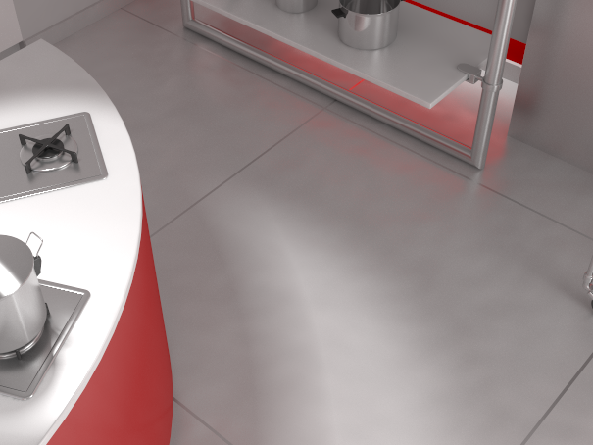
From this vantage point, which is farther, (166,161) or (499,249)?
(166,161)

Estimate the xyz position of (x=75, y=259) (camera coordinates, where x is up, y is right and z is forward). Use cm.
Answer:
(-9, -51, 199)

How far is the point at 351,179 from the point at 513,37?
849 mm

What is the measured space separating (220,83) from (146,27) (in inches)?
25.1

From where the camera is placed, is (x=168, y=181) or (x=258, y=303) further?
(x=168, y=181)

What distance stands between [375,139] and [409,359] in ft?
3.74

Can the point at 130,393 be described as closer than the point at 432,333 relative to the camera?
Yes

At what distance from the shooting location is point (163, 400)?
241 centimetres

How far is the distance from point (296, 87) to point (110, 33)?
105 centimetres

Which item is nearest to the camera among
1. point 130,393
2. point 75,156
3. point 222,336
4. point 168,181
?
point 130,393

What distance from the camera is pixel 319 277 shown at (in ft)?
10.3

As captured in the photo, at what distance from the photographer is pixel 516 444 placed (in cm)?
265

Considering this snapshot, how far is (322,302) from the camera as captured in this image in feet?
10.00

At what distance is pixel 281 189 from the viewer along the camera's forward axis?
3470 mm

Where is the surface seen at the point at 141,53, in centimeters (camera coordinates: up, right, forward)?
(82, -75, 418)

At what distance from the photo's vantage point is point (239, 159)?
3606mm

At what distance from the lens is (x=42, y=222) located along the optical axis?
2073mm

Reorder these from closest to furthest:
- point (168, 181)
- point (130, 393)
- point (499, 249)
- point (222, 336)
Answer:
1. point (130, 393)
2. point (222, 336)
3. point (499, 249)
4. point (168, 181)

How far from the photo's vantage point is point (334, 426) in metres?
2.69

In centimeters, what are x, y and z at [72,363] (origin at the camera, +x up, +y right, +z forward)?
(-29, -46, 177)

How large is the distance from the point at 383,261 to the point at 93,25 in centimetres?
212

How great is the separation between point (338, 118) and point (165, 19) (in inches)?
47.1

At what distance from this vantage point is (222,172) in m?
3.55
